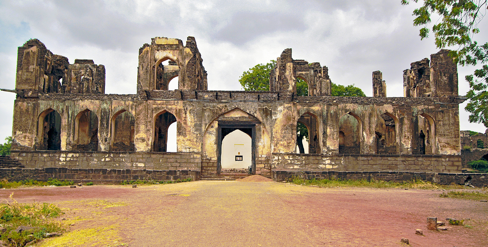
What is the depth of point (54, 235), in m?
5.797
